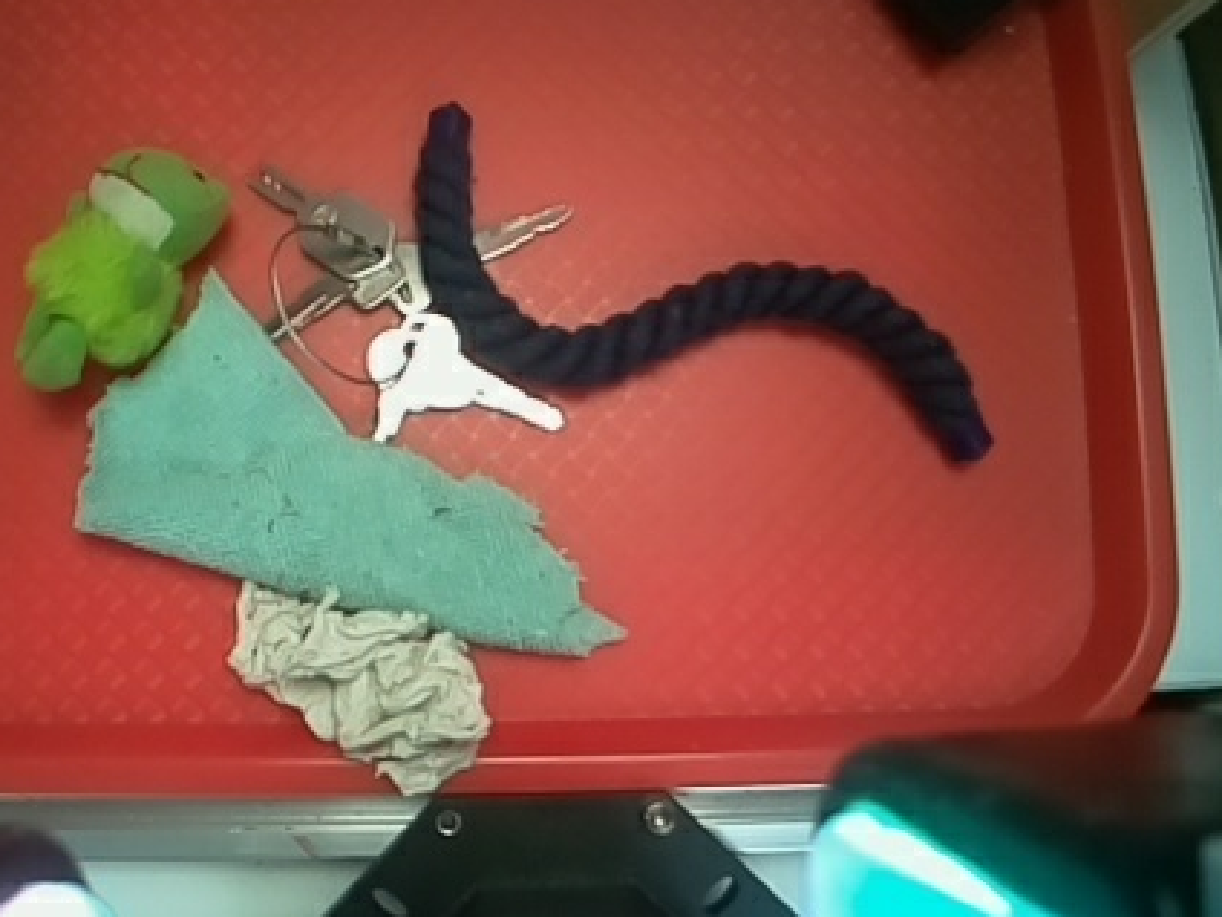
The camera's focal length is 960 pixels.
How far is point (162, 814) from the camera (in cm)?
27.3
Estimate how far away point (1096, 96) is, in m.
0.290
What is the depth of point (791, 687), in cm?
28.1
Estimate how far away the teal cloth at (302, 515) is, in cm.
27.7
